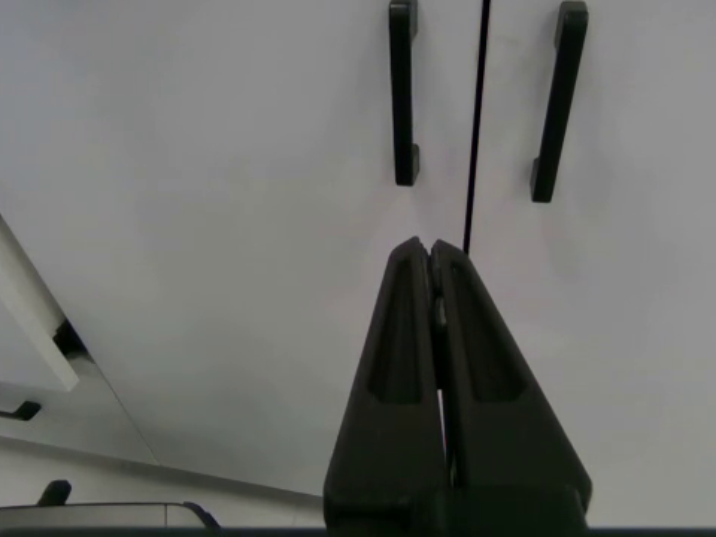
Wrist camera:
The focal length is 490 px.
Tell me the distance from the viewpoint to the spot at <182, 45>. 285 millimetres
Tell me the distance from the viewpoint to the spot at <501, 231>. 311 millimetres
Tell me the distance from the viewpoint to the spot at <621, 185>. 272 millimetres
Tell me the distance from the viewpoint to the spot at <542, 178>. 260 millimetres
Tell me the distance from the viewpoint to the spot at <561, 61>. 222 millimetres
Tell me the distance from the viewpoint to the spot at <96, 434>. 662 millimetres
